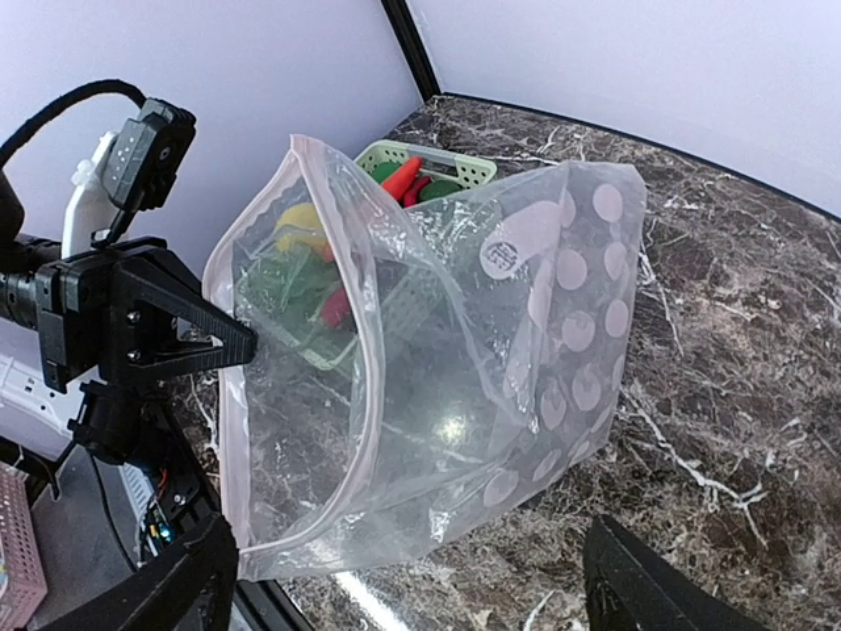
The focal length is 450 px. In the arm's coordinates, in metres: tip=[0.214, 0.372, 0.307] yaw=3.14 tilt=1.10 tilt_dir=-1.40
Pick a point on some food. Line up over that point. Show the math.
Food: pixel (309, 237)
Where the gripper would land: (530, 577)
Gap right in the image ≈ -0.051 m
Gap up in the image ≈ 0.129 m
Image right, in the arm's axes = (cos(yaw), sin(yaw)) = (cos(3.14), sin(3.14)) = (-1.000, 0.002)
Image up, in the arm's axes = (-sin(yaw), cos(yaw)) = (-0.002, -1.000)
Move = gap right × image right + gap up × image up = -0.051 × (-1.000, 0.002) + 0.129 × (-0.002, -1.000) = (0.051, -0.129) m
Target = tip + move = (0.214, 0.372) + (0.051, -0.129) = (0.265, 0.243) m
Distance to move = √(0.051² + (-0.129)²) = 0.139 m
Lined up already (within 0.02 m)? 0.139 ≥ 0.02, so no
